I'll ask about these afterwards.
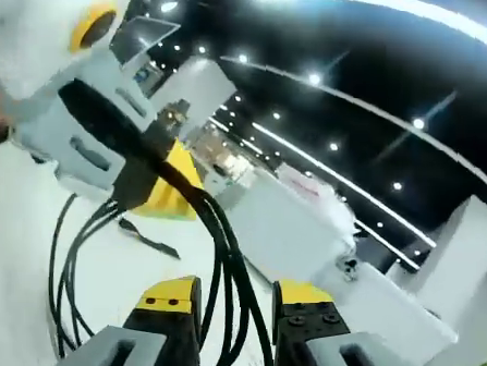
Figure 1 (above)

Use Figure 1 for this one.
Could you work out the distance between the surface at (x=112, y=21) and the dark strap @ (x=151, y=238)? ~15.6 inches
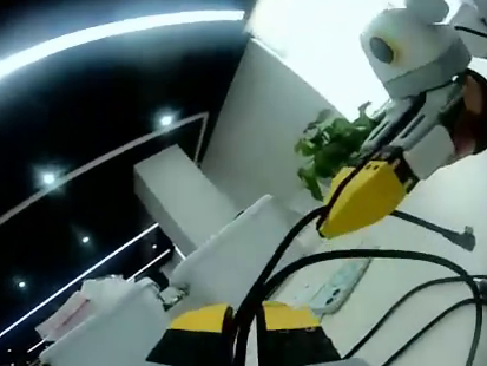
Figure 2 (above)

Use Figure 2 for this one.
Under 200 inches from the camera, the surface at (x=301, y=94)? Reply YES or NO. YES
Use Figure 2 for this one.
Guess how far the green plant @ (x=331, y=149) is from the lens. ~31.3 inches
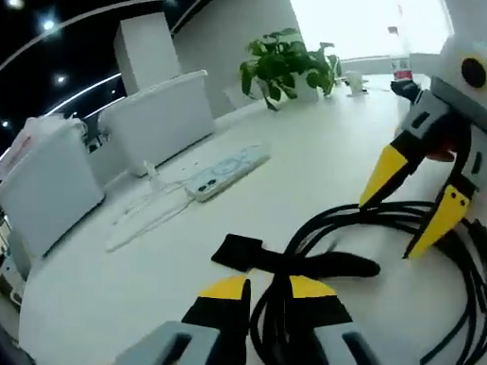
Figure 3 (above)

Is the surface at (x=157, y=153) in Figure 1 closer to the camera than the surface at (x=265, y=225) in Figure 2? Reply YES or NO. YES
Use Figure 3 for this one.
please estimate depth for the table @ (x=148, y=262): ~8.2 inches
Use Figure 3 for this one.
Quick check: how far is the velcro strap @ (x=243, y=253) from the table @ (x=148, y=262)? ~4.9 inches
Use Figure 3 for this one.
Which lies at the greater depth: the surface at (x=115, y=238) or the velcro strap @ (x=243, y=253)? the surface at (x=115, y=238)
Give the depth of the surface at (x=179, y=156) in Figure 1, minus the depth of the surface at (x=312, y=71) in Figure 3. -18.5 inches
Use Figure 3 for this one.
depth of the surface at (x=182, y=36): ~128.0 inches
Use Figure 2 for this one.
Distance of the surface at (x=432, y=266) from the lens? ~7.9 inches
